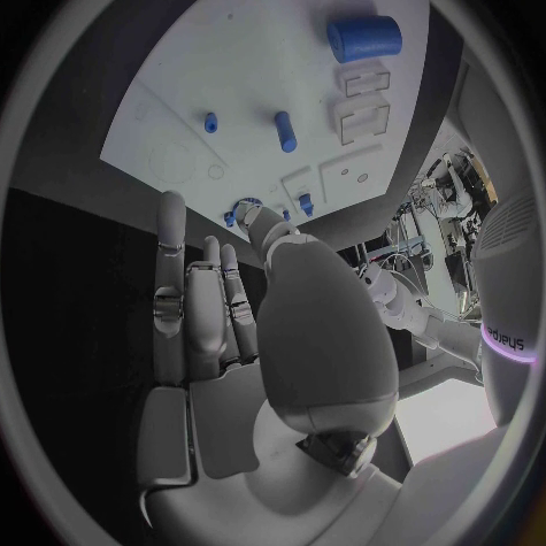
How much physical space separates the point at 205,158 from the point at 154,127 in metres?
0.074

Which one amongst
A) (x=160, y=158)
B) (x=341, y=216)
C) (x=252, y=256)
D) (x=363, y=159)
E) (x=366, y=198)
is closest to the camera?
(x=160, y=158)

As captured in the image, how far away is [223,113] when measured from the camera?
118mm

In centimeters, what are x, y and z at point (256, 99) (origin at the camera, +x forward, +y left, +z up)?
(11.3, 1.5, 13.5)

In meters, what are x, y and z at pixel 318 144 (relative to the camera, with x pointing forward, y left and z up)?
(0.185, -0.066, 0.146)

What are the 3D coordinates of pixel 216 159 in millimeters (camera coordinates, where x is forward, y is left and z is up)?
(178, 75, 123)

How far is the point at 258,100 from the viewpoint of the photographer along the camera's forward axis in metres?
0.114

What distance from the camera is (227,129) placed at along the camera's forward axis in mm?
136

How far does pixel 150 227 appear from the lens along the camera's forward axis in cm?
26.4

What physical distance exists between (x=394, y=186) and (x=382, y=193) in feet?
0.131

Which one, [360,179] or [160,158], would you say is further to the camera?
[360,179]

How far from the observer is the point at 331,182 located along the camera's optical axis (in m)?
0.256

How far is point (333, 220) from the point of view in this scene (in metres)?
0.423

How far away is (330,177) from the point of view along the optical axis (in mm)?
244

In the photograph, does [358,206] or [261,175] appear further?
[358,206]

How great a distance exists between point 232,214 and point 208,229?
8.8 cm

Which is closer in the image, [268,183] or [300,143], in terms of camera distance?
[300,143]

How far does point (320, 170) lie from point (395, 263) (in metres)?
1.526

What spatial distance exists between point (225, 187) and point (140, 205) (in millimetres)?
162

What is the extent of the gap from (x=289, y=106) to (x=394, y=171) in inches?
11.11

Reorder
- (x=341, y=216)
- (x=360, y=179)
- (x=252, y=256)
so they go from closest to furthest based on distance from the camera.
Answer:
(x=360, y=179) → (x=341, y=216) → (x=252, y=256)

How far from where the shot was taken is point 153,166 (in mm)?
150

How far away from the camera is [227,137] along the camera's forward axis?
0.145m
